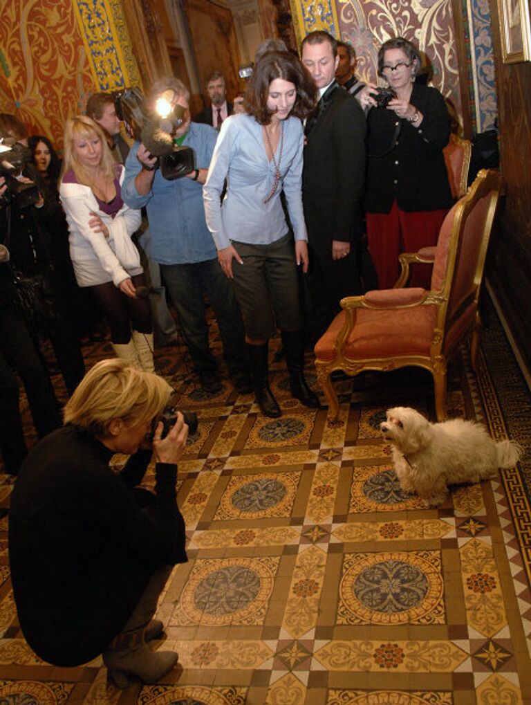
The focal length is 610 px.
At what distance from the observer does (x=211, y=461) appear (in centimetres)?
299

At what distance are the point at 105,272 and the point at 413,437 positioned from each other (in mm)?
1908

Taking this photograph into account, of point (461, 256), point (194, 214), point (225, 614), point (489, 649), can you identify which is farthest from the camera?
point (194, 214)

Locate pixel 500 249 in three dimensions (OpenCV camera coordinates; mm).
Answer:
(1484, -649, 3818)

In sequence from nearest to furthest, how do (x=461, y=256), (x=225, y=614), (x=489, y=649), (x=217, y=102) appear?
(x=489, y=649) < (x=225, y=614) < (x=461, y=256) < (x=217, y=102)

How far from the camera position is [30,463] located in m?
1.63

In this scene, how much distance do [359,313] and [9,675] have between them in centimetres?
205

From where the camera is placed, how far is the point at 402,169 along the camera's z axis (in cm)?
309

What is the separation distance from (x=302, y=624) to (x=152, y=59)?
4.36 metres

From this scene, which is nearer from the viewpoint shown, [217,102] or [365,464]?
[365,464]

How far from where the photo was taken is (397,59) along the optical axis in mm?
2938

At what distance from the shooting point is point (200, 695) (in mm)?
1814

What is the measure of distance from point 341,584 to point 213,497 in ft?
2.67

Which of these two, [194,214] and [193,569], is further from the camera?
[194,214]

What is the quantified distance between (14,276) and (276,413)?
1.50 meters

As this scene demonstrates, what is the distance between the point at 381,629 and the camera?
1887 millimetres

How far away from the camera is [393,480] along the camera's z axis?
2.55 meters

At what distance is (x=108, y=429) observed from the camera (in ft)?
5.39

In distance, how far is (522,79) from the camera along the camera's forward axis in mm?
2693

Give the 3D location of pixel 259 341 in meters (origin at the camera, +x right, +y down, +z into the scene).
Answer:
(-0.03, -0.06, 3.12)

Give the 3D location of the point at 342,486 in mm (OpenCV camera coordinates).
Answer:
(329, 572, 2586)

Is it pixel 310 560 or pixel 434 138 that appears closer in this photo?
pixel 310 560

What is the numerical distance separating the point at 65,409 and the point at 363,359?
1521 millimetres
